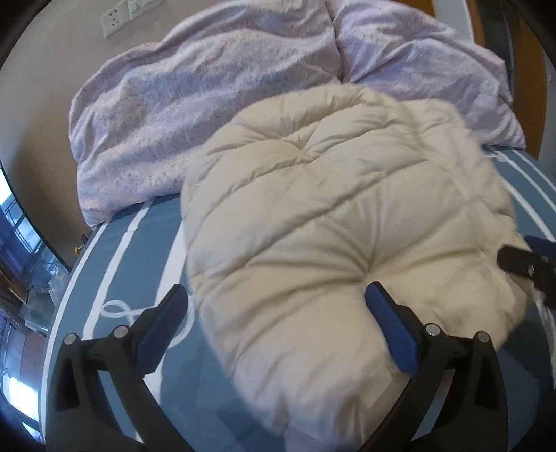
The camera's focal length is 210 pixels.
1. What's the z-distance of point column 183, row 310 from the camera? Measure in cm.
10.0 centimeters or so.
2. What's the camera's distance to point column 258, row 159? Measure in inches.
5.8 inches, roughly.
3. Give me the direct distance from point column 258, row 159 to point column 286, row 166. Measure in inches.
They're about 0.9 inches apart.
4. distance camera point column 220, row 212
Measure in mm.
About 137 millimeters from the camera.
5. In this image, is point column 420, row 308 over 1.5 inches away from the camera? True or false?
true
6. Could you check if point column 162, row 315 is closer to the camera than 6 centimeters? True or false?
false
